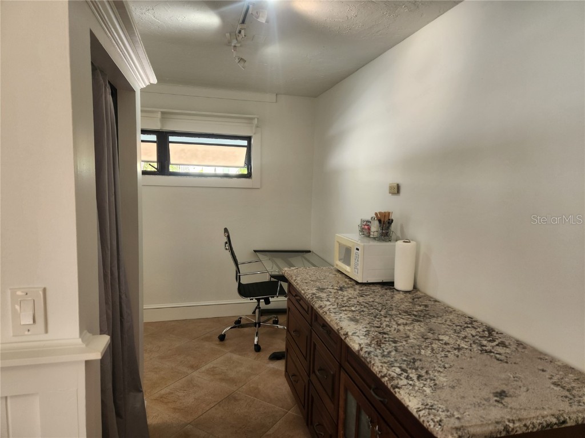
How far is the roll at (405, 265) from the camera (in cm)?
233.1
